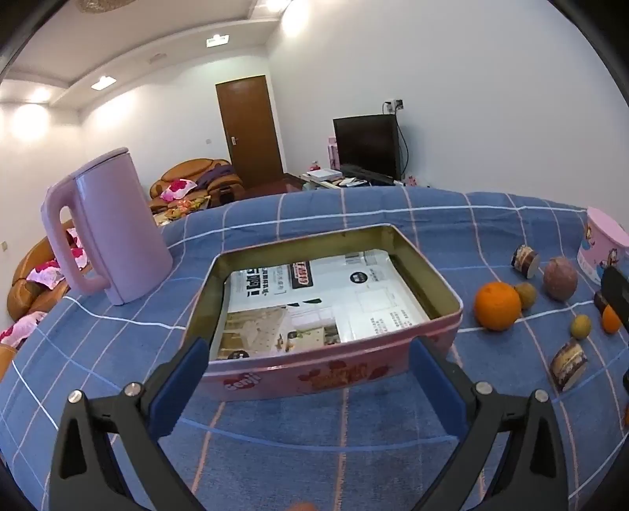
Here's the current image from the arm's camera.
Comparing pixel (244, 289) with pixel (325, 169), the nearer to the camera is pixel (244, 289).
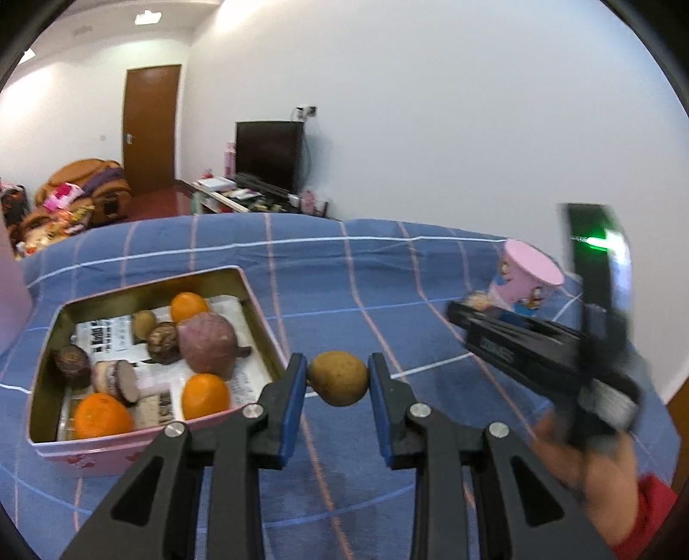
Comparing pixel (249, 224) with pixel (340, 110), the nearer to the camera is pixel (249, 224).
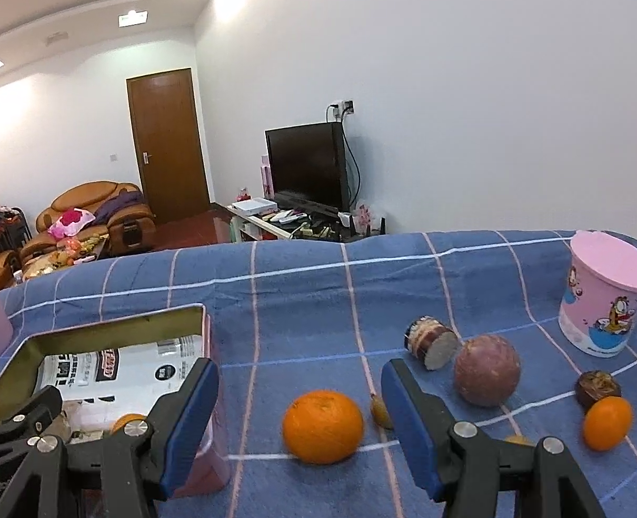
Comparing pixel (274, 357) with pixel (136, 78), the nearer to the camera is pixel (274, 357).
